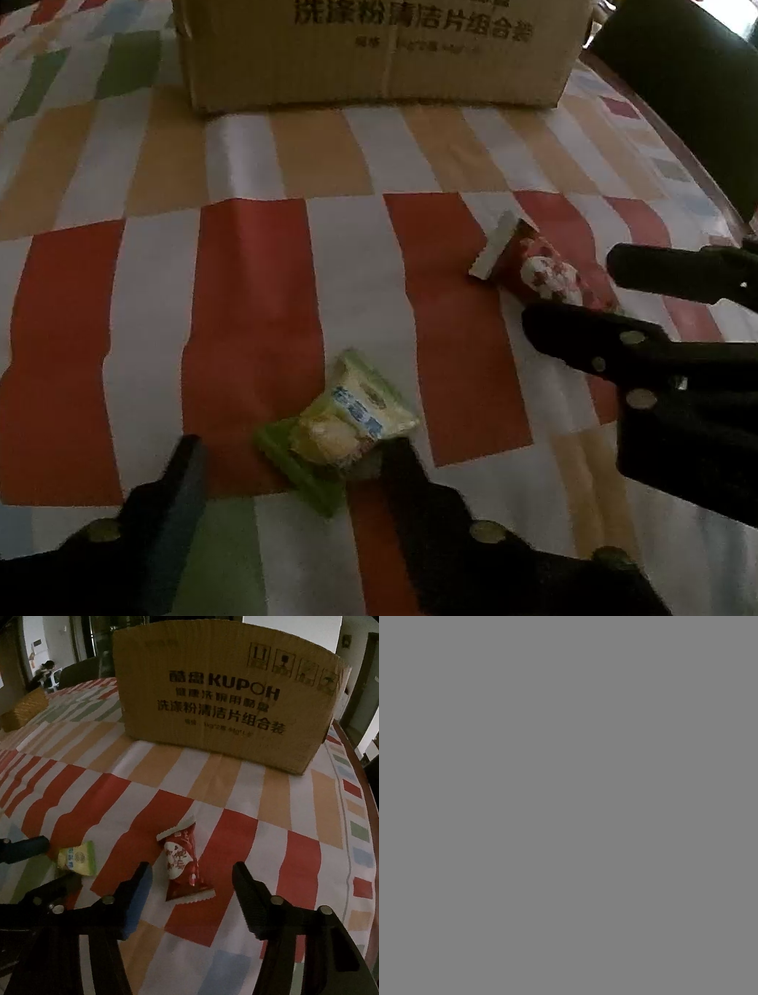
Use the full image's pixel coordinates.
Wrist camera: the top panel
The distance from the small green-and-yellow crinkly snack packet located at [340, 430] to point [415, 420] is 25 millimetres.
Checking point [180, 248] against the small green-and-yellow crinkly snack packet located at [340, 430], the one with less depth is the small green-and-yellow crinkly snack packet located at [340, 430].
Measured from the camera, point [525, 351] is 159 millimetres away.
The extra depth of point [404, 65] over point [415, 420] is 81 millimetres.
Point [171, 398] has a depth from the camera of 123 millimetres.
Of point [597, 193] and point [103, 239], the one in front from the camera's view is point [103, 239].
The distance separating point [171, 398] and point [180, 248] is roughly 61 millimetres.
